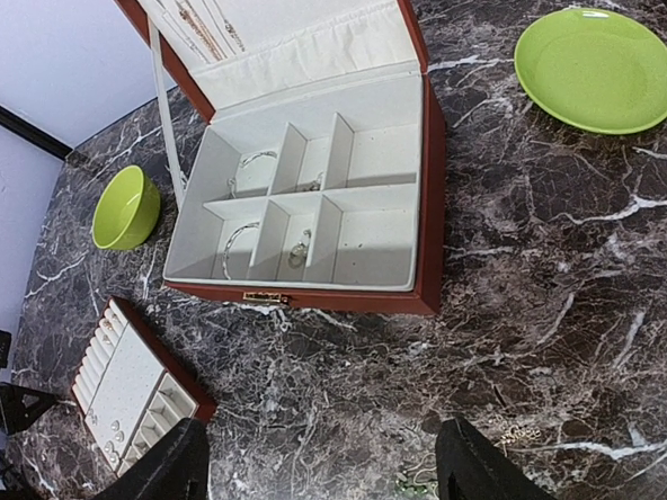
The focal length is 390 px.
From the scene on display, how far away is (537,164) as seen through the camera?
10.47 inches

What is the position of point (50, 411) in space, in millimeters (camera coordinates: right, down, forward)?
(-445, 259, 459)

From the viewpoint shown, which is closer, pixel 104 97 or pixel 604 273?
pixel 604 273

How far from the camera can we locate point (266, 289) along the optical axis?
271 millimetres

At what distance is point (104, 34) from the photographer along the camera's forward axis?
18.87 inches

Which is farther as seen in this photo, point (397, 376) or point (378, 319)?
point (378, 319)

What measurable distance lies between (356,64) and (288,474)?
339mm

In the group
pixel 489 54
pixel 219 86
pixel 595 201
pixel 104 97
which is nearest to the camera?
pixel 595 201

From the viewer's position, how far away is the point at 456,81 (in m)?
0.32

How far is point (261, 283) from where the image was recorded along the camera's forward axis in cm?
26.9

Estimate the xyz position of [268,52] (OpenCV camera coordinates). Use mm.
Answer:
(-56, -172, 303)

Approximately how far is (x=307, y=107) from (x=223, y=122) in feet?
0.30

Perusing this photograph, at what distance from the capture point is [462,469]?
8.1cm

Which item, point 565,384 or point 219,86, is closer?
point 565,384

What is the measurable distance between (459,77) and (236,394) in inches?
13.97

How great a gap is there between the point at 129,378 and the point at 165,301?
97 mm

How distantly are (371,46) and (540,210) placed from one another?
0.594 ft

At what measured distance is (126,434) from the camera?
334 millimetres

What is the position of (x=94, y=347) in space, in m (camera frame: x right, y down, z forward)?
(-0.297, 0.123, 0.407)

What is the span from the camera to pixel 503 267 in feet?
0.84

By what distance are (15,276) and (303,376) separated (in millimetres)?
771

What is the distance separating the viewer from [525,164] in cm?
27.1

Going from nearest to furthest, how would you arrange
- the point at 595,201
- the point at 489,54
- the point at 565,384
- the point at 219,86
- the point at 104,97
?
the point at 565,384 → the point at 595,201 → the point at 489,54 → the point at 219,86 → the point at 104,97
